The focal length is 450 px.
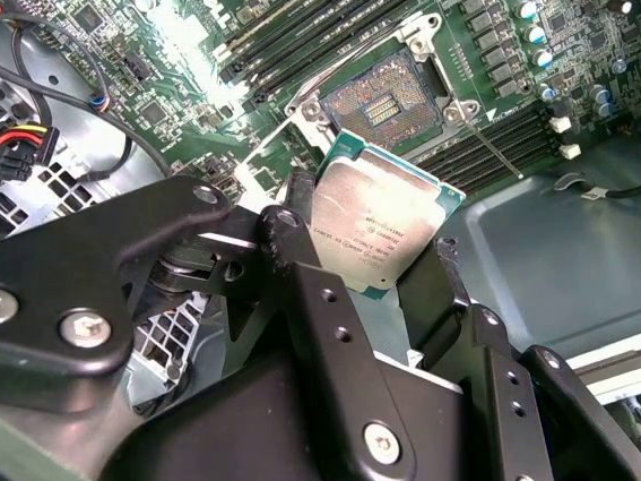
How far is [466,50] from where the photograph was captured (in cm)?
25.2

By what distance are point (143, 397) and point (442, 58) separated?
0.30 meters

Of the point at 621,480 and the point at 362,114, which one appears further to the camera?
the point at 362,114

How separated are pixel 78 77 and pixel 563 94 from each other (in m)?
0.30

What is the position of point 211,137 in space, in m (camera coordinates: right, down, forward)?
(-0.069, -0.066, 0.290)

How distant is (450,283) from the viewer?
0.13m

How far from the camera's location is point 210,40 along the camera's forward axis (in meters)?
0.26

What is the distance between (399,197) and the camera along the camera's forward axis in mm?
140

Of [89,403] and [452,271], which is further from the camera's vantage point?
[452,271]

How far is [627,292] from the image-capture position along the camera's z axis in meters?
0.20

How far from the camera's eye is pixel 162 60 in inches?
10.43

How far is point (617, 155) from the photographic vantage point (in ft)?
0.86

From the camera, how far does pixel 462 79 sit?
0.26 meters

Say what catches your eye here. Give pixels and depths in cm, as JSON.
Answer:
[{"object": "cpu", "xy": [382, 235], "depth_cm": 14.8}]

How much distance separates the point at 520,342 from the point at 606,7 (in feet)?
0.61

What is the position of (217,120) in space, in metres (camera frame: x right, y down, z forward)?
(-0.064, -0.074, 0.280)

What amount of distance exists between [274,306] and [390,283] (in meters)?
0.08

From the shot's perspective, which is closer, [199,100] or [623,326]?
[623,326]
